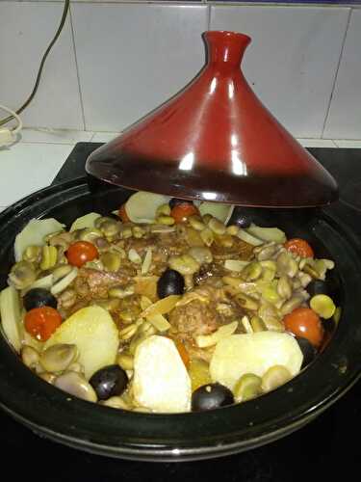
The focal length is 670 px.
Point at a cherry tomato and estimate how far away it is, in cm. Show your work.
Location: (305, 325)
Opposite edges: (289, 313), (322, 337)
Span in the image = √((322 - 289)² + (337 - 313)²) = 41 px
Real span ≈ 3.2 cm
Depth = focal length × real span / span in the image = 670 × 3.2 / 41 = 52.3 cm
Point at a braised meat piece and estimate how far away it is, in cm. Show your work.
Location: (202, 312)
Opposite edges: (170, 324), (232, 302)
Span in the image = √((232 - 170)² + (324 - 302)²) = 66 px
Real span ≈ 5.1 cm
Depth = focal length × real span / span in the image = 670 × 5.1 / 66 = 51.8 cm
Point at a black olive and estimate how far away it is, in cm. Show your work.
Location: (211, 397)
Opposite edges: (192, 401), (232, 393)
Span in the image = √((232 - 192)² + (401 - 393)²) = 41 px
Real span ≈ 2.8 cm
Depth = focal length × real span / span in the image = 670 × 2.8 / 41 = 45.8 cm
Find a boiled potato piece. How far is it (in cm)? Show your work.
Location: (253, 356)
Opposite edges: (210, 363), (298, 347)
Span in the image = √((298 - 210)² + (363 - 347)²) = 89 px
Real span ≈ 6.5 cm
Depth = focal length × real span / span in the image = 670 × 6.5 / 89 = 48.9 cm
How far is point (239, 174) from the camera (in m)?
0.433
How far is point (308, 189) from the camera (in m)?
0.450
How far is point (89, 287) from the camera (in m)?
0.564
